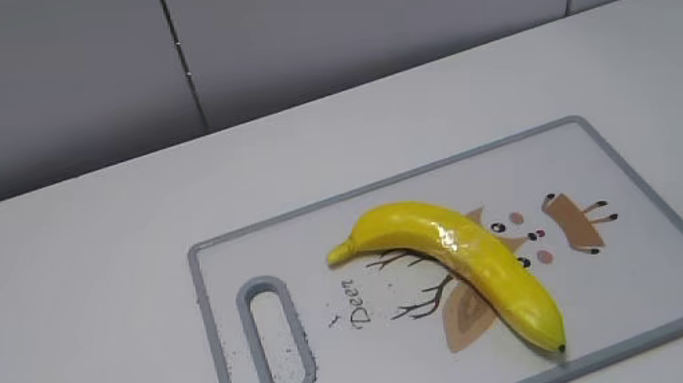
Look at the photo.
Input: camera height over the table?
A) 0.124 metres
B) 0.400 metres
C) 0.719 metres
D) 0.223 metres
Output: B
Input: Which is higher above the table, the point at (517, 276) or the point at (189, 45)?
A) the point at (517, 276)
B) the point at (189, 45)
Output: B
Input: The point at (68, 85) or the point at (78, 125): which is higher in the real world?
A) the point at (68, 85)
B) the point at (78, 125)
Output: A
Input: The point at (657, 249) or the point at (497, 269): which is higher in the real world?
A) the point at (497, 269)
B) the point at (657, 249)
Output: A
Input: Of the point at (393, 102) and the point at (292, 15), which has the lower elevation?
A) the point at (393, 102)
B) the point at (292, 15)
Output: A
